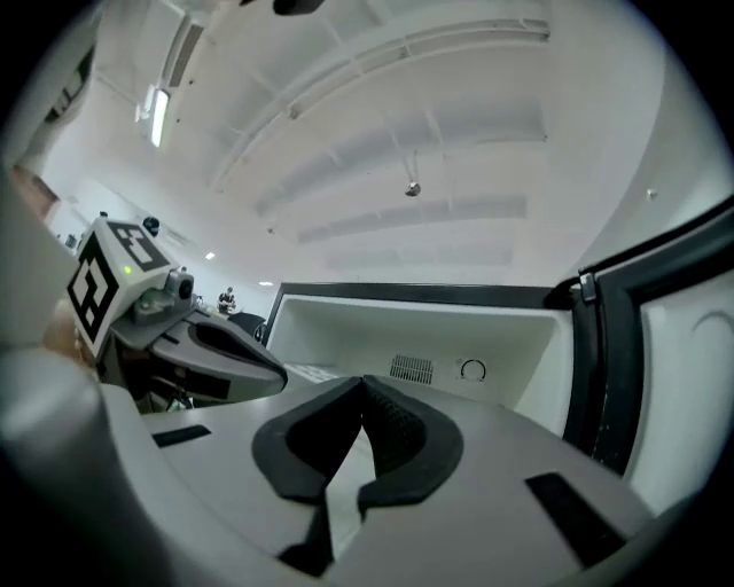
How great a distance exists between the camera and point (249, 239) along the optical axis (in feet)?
12.310

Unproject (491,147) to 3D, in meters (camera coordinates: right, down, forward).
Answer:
(1.633, -1.853, 1.563)

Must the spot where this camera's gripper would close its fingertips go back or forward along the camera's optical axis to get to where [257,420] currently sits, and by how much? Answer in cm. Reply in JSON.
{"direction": "back", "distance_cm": 5.8}

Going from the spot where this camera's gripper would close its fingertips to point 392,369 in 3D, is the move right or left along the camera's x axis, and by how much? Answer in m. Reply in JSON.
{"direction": "right", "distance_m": 0.067}

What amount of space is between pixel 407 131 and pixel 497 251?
2.832 m

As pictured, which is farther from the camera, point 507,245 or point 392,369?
point 507,245

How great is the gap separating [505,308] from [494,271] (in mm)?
3879

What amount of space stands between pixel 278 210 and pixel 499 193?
14.311ft

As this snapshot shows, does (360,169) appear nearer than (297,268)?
Yes

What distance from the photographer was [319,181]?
2.748 m

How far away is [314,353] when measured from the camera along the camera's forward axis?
0.344 meters

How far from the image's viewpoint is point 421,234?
333.8cm

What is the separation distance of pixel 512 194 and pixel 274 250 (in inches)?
204.51

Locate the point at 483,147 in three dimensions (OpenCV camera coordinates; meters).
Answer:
(1.534, -1.859, 1.608)

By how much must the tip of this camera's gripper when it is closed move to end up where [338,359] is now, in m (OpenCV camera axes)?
(-0.059, 0.119, 0.302)

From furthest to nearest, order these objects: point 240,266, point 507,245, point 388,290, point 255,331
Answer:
point 240,266
point 507,245
point 255,331
point 388,290

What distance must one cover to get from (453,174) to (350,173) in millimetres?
1617

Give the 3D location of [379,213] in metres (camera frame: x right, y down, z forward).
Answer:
(0.265, -1.487, 3.210)

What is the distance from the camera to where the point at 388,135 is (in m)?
1.838

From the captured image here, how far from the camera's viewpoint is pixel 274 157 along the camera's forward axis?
7.543ft

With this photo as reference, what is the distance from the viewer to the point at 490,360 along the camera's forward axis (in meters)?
0.268

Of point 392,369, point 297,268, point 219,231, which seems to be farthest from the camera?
point 297,268

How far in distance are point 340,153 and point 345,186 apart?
62.0 centimetres

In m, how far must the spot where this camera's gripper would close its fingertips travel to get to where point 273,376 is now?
0.069

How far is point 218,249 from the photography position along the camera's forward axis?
344.4 centimetres

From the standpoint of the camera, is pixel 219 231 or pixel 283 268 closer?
pixel 219 231

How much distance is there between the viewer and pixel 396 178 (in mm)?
2433
